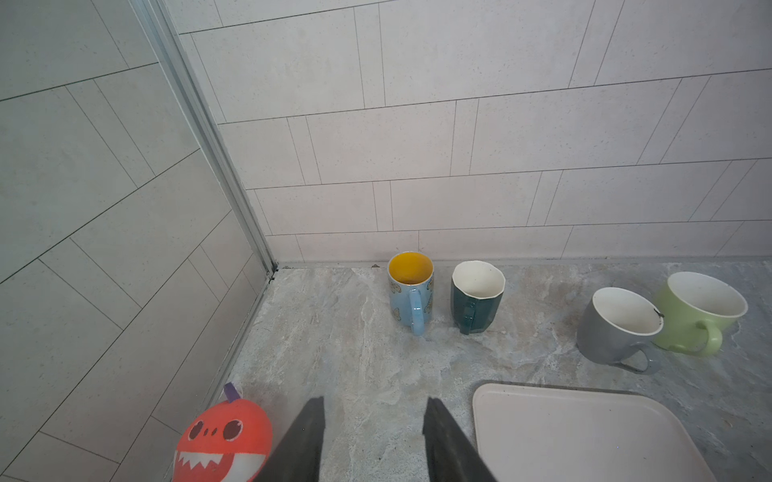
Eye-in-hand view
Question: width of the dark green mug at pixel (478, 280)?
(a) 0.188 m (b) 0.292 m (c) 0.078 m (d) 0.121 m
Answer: (c)

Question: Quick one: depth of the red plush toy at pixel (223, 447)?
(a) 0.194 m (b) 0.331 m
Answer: (b)

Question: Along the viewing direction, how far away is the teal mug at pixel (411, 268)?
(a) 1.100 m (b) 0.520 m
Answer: (b)

